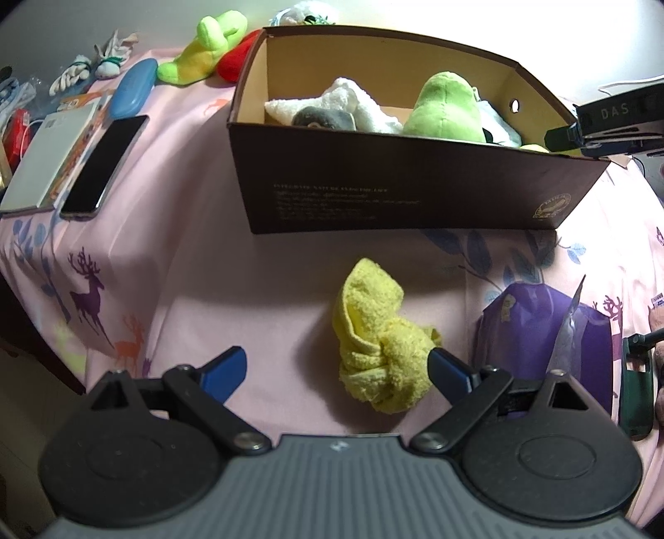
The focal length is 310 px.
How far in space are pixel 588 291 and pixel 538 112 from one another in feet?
0.72

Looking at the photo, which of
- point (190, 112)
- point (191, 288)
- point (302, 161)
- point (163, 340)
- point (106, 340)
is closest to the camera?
point (302, 161)

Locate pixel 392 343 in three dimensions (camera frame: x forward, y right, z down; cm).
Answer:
(17.8, 3.0, 4.0)

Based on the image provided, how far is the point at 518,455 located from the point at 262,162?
19.3 cm

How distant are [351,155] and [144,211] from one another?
0.24m

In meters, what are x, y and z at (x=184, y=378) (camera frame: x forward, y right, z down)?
(0.084, -0.049, 0.032)

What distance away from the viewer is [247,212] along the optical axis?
0.23 m

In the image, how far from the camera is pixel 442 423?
65 mm

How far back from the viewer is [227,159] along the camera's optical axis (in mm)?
304

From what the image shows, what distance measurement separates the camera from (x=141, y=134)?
32.8cm

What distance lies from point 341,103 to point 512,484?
311 mm

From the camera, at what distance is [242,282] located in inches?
9.28

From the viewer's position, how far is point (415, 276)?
0.25 meters

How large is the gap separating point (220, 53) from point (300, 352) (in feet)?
1.53

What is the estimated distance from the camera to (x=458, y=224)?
0.877 feet

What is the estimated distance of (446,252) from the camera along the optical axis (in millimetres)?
263

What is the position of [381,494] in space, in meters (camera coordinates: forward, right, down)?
(0.043, 0.007, 0.038)

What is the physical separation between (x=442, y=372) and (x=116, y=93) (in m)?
0.56

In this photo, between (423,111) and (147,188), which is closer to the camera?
(423,111)

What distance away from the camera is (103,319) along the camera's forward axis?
0.28m

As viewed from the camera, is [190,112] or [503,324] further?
[190,112]

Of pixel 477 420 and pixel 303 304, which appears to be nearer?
pixel 477 420

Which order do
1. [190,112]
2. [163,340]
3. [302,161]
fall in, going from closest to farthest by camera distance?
[302,161]
[163,340]
[190,112]
